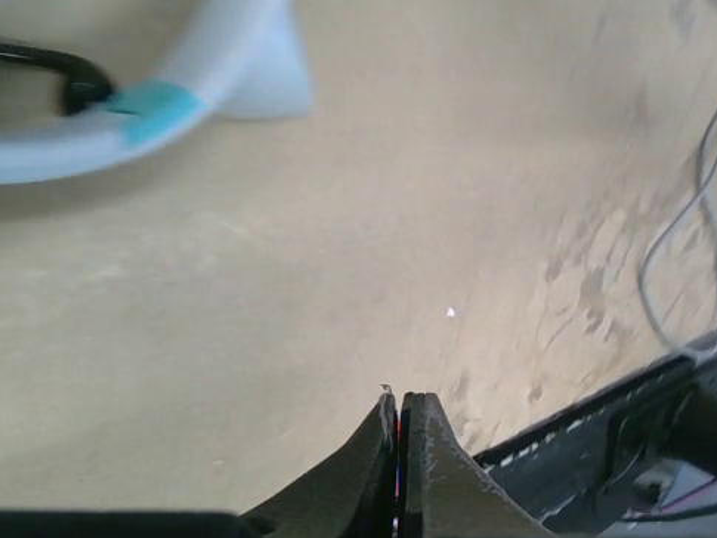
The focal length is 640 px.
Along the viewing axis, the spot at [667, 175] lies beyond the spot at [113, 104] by 22.7 cm.
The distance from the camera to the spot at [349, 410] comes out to 28.7 cm.
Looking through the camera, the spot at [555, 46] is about 30.0 cm away.
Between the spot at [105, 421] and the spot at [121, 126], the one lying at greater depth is the spot at [105, 421].
